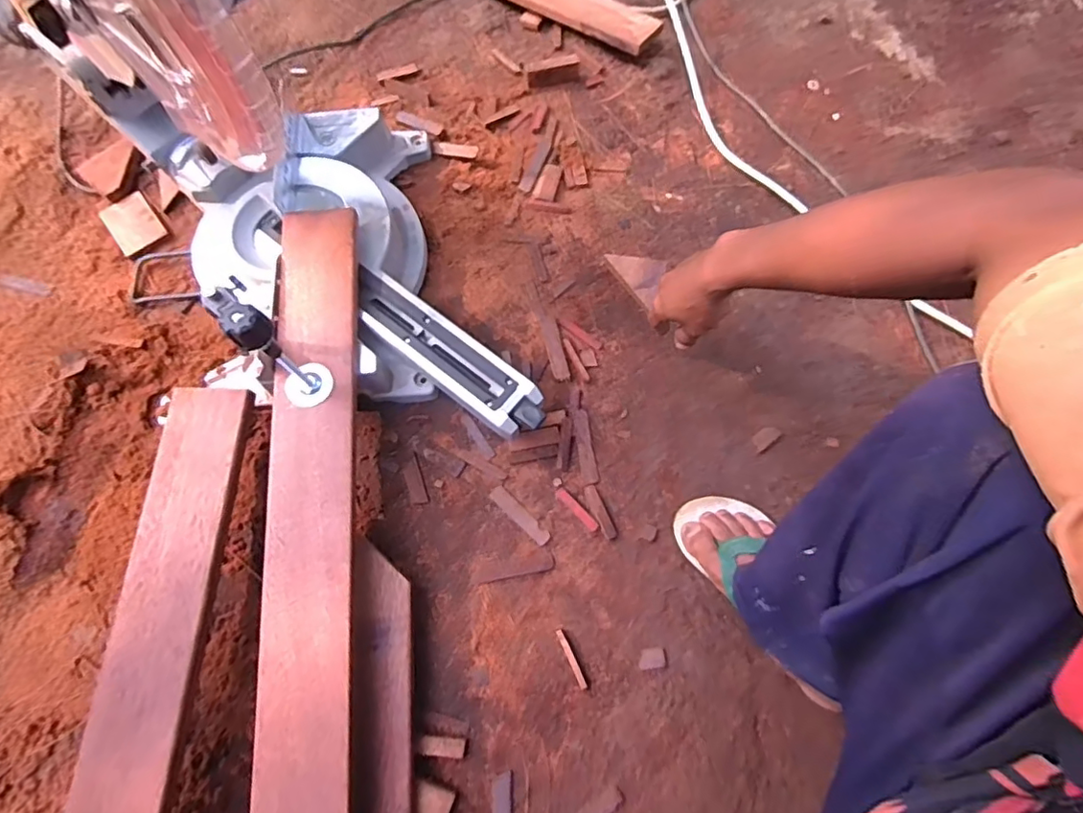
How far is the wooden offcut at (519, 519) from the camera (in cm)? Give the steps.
Endpoints: (492, 488), (547, 543)
Real span ≈ 9.4 cm
Span in pixels = √((547 − 492)² + (543 − 488)²) = 78 px
Focal length ≈ 570 px
Depth = focal length × real span ÷ span in pixels = 570 × 9.4 ÷ 78 = 68.7 cm
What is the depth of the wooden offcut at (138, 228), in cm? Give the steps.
Endpoints: (119, 201), (149, 248)
Real span ≈ 8.2 cm
Span in pixels = √((149 − 119)² + (248 − 201)²) = 56 px
Depth = focal length × real span ÷ span in pixels = 570 × 8.2 ÷ 56 = 83.5 cm
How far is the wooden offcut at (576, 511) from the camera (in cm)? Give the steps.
Endpoints: (557, 488), (597, 530)
Real span ≈ 7.1 cm
Span in pixels = √((597 − 557)² + (530 − 488)²) = 58 px
Depth = focal length × real span ÷ span in pixels = 570 × 7.1 ÷ 58 = 69.8 cm
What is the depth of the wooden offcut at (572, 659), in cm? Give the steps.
Endpoints: (558, 628), (586, 690)
Real span ≈ 7.6 cm
Span in pixels = √((586 − 558)² + (690 − 628)²) = 68 px
Depth = focal length × real span ÷ span in pixels = 570 × 7.6 ÷ 68 = 63.7 cm
